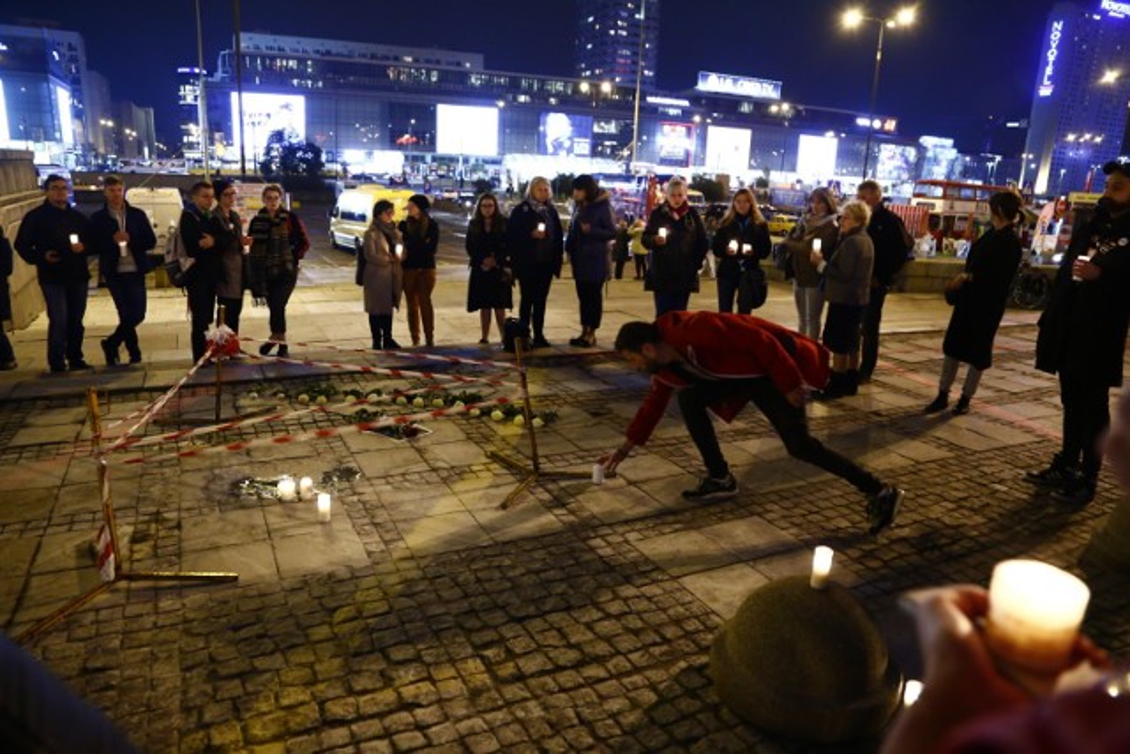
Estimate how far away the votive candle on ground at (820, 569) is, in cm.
334.4
